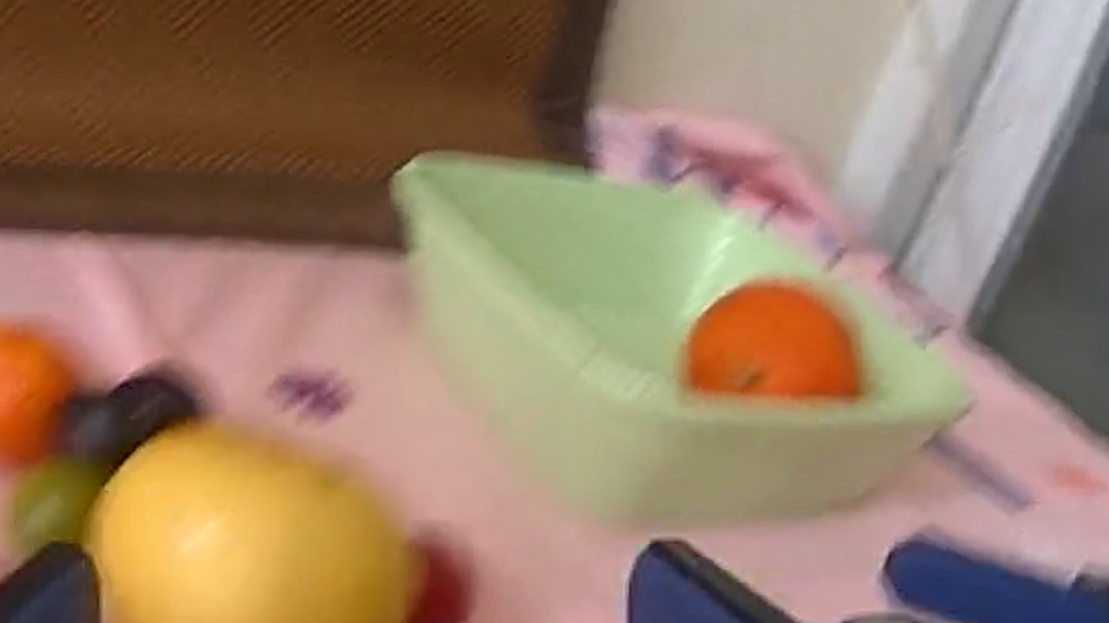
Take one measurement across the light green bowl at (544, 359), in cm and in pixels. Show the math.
Actual size ≈ 18.5 cm
Opposite edges: (401, 214), (880, 485)
Size in the image = sqrt((880 - 401)^2 + (485 - 214)^2) = 550 px
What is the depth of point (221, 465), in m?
0.22
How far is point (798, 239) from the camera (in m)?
0.64
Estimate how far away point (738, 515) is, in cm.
35.9
